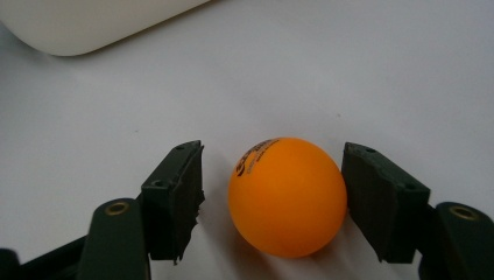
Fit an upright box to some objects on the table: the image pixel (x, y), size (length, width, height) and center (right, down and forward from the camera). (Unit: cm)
1. orange ping pong ball: [288, 197]; [3.5, 3.4, 3.8]; [1.3, 2.3, 8.8] cm

